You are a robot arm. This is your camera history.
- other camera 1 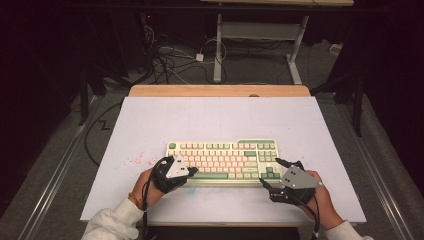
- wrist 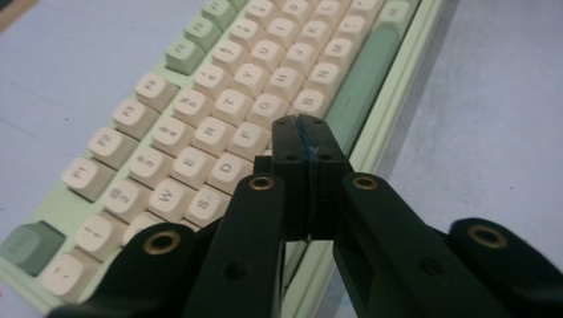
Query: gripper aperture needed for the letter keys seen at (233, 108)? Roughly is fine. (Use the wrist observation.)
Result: Looks like 17 mm.
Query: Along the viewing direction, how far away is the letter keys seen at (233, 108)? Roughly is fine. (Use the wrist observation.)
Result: Around 147 mm.
